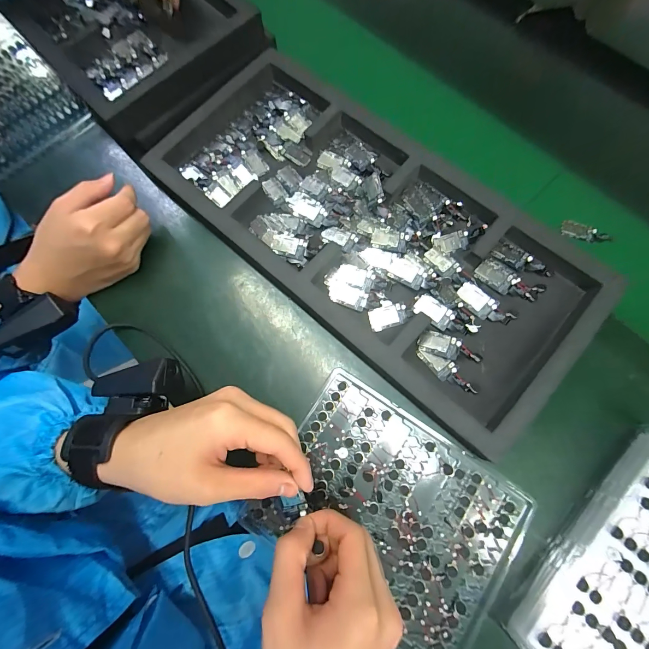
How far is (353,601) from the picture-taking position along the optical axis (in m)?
0.184

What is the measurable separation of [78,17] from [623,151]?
2.612 ft

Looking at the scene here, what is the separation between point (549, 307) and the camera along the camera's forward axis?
1.042 ft

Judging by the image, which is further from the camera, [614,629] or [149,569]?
[149,569]

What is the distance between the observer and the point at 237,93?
1.278 feet

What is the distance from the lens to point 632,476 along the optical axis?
26.5cm

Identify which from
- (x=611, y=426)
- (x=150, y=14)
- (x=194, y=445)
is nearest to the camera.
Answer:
(x=194, y=445)

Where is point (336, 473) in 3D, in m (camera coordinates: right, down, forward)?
(0.012, 0.141, 0.298)

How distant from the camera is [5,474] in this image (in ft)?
0.706

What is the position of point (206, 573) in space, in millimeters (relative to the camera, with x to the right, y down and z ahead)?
(-127, 266, 338)

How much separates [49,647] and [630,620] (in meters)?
0.396

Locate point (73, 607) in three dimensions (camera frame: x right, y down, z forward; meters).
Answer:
(-0.168, 0.189, 0.212)

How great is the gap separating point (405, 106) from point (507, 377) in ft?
1.611

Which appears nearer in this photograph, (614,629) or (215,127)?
(614,629)

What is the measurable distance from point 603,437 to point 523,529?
0.115m

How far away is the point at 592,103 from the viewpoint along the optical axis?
0.487m

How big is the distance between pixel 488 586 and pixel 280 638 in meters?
0.195

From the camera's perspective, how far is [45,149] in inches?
15.56

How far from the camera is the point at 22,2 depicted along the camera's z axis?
0.386 meters

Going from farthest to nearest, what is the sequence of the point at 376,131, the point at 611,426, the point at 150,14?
the point at 150,14
the point at 376,131
the point at 611,426

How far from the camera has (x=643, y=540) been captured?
0.251m

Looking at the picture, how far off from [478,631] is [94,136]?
2.214 ft

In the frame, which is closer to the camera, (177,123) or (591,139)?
(177,123)
